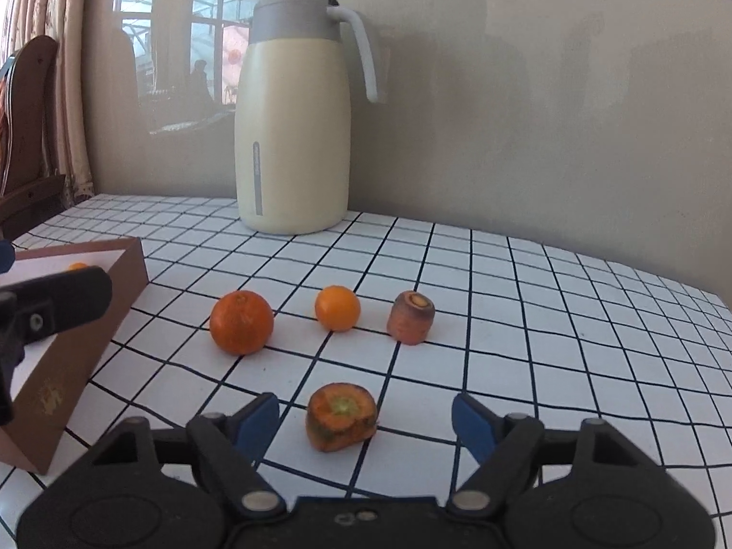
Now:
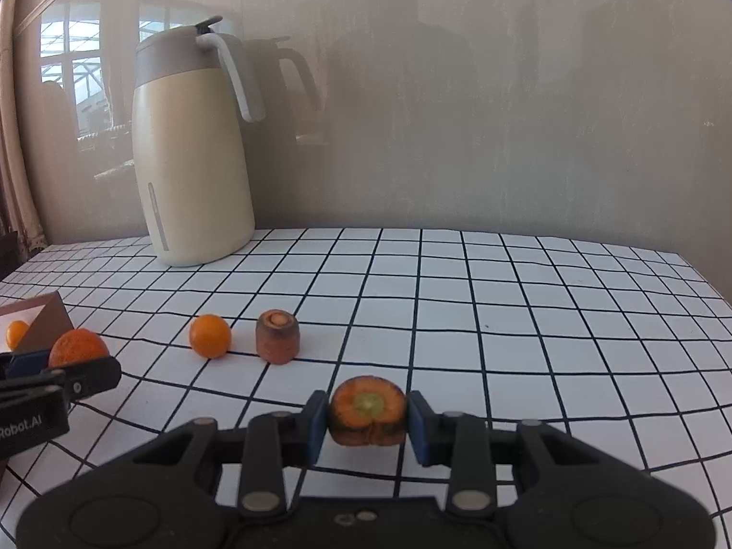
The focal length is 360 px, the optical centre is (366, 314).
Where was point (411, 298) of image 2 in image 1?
[516, 299]
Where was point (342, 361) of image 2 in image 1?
[470, 349]
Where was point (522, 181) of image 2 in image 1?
[599, 207]
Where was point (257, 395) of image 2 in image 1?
[394, 372]
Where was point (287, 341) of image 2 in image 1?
[425, 324]
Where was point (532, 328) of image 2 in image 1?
[616, 341]
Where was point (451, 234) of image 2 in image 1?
[534, 246]
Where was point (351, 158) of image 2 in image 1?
[450, 157]
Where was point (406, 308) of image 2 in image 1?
[514, 309]
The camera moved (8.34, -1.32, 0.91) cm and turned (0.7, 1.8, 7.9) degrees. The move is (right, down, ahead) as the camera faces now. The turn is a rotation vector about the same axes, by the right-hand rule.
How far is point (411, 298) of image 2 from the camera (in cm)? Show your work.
Same point in image 1: (516, 299)
Lens distortion: too large to triangulate
Depth ≈ 29.4 cm
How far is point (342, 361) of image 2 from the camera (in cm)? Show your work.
Same point in image 1: (470, 349)
Lens distortion: small
Without the rotation = (470, 349) rotated by (-0.7, -1.8, -7.9) degrees = (462, 339)
Disparity in x = 462 − 342 = 120 px
Pixels from centre = 462 − 366 = 96 px
Depth = (focal length × move right − pixels from centre × move ahead) / disparity = (360 × 8.34 − 96 × 0.91) / 120 = (3002.4 − 87.36) / 120 = 2915.04 / 120 = 24.3 cm
